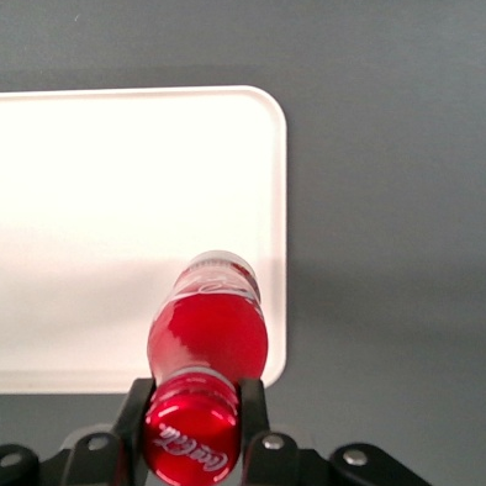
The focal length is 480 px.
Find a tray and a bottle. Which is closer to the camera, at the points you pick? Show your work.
Tray: pixel (25, 226), depth ≈ 42.1 cm
Bottle: pixel (209, 334), depth ≈ 17.8 cm
Comparison: 17.8 < 42.1
Closer to the camera: bottle
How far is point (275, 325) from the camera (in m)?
0.432
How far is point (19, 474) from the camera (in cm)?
10.0
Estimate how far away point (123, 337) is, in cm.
43.9
